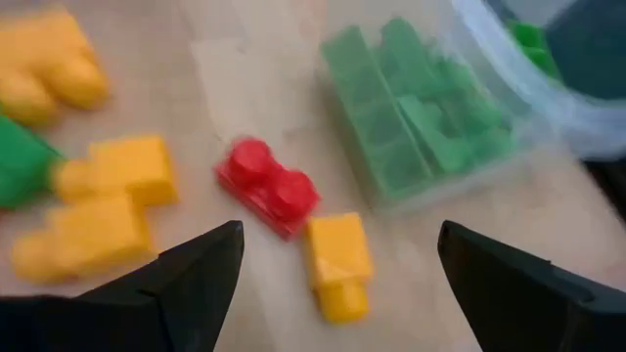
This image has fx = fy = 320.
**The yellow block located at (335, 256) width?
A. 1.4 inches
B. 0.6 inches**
A

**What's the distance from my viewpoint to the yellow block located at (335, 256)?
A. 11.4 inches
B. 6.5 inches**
B

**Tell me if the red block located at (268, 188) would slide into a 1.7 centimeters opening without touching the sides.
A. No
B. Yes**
A

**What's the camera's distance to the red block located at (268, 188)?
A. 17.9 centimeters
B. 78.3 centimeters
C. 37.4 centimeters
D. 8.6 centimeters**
A

